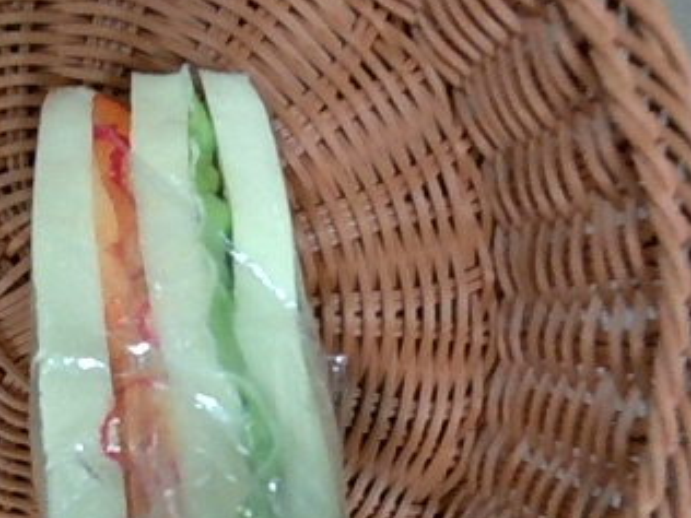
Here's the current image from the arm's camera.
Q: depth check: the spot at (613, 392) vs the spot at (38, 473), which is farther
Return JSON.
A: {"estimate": "spot at (613, 392)"}
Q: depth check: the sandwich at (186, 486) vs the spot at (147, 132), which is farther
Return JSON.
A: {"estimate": "spot at (147, 132)"}
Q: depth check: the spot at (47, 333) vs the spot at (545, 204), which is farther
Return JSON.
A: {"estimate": "spot at (545, 204)"}
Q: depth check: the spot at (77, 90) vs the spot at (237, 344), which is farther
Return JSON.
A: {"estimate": "spot at (77, 90)"}
